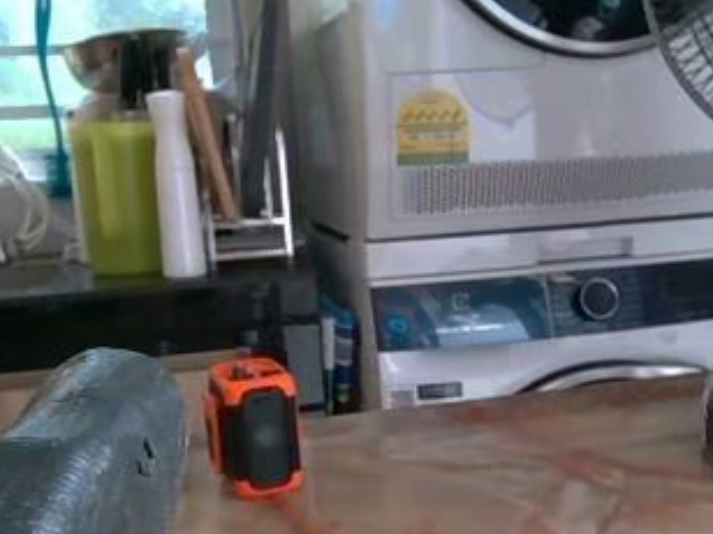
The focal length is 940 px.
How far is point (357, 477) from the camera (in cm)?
73.9
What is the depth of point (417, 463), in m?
0.761
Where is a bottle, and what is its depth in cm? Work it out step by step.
Location: (184, 253)
Endpoints: (168, 90), (186, 278)
Span in pixels = √((186 − 168)² + (278 − 90)²) = 189 px
True span ≈ 23.0 cm
Distance from the camera = focal length × true span ÷ span in pixels = 940 × 23.0 ÷ 189 = 114.4 cm
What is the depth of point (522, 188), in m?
1.110
